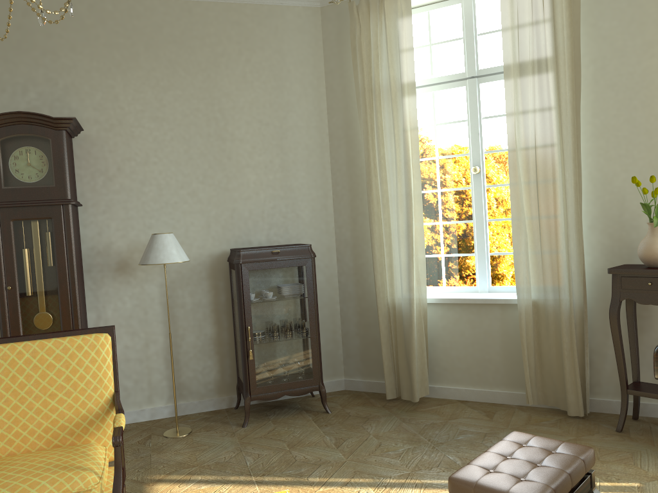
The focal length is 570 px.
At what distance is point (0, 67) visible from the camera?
4.39 metres

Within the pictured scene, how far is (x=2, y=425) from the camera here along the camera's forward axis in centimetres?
270

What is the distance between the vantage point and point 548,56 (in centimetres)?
410

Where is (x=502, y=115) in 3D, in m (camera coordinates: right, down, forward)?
(1.45, -1.09, 4.76)

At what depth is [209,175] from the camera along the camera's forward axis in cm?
487

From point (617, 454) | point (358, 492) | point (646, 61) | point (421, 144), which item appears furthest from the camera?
point (421, 144)

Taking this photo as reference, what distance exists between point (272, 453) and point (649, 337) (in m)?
2.80

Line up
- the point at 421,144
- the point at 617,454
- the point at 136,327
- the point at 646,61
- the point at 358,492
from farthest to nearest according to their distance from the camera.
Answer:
1. the point at 421,144
2. the point at 136,327
3. the point at 646,61
4. the point at 617,454
5. the point at 358,492

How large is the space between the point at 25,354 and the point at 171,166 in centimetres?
234

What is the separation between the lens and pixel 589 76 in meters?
4.16

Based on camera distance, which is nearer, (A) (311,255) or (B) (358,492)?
(B) (358,492)

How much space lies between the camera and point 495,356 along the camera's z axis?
4617mm

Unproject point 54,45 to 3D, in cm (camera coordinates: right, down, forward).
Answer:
(-217, -158, 450)

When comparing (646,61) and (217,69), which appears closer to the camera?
(646,61)

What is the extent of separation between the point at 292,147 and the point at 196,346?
1928 mm

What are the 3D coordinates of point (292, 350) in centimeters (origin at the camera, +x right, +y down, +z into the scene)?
(-29, 83, 456)

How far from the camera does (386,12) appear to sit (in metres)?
4.65

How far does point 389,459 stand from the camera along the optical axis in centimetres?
368

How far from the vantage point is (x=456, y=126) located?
4.95 metres

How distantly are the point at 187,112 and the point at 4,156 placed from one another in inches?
57.3

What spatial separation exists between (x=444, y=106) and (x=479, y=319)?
73.4 inches

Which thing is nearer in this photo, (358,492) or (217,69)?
(358,492)

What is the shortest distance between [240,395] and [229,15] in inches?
128
